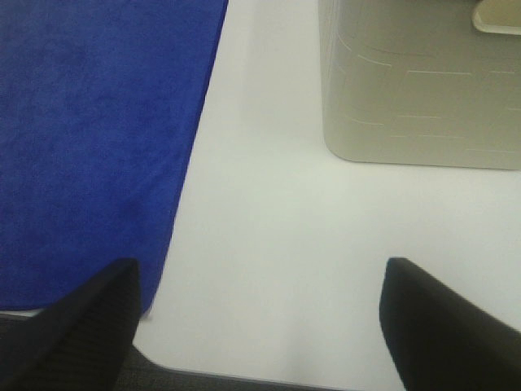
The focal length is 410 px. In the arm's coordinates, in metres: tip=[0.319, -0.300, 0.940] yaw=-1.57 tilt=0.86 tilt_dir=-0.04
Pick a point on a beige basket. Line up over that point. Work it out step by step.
Beige basket: pixel (415, 90)
Spot straight below the gripper: (241, 356)
Offset right in the picture ≈ 0.126 m
Offset up in the picture ≈ 0.177 m
Picture right, in the arm's axes = (cos(yaw), sin(yaw)) = (cos(-1.57), sin(-1.57)) = (0.001, -1.000)
Picture up, in the arm's axes = (-sin(yaw), cos(yaw)) = (1.000, 0.001)
Move = offset right * picture right + offset up * picture up = 0.126 * (0.001, -1.000) + 0.177 * (1.000, 0.001) = (0.177, -0.126) m
Goal = tip + move = (0.319, -0.300) + (0.177, -0.126) = (0.496, -0.426) m
Length of the move = sqrt(0.177^2 + (-0.126)^2) = 0.217 m
Lined up before the move (within 0.02 m)? 0.217 >= 0.02, so no
